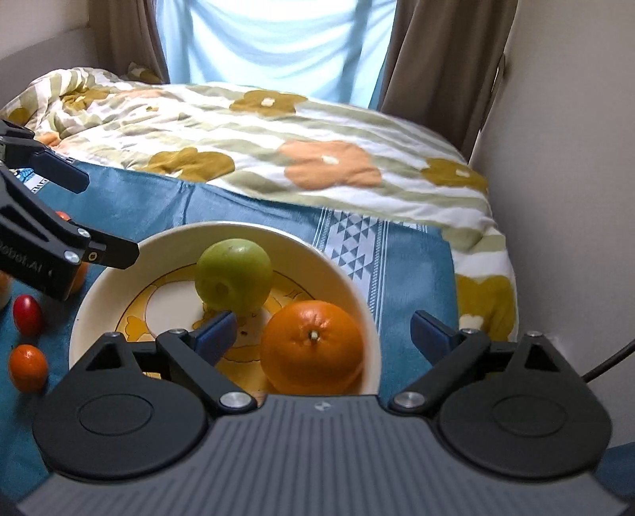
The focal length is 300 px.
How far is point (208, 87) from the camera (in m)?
1.078
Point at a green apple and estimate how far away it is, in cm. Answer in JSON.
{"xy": [234, 271], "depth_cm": 17.9}
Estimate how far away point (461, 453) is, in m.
0.039
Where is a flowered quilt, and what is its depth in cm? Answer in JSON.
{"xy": [261, 144], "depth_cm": 78.6}
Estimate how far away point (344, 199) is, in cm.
67.8
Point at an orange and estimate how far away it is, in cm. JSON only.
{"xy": [312, 344], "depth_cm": 14.7}
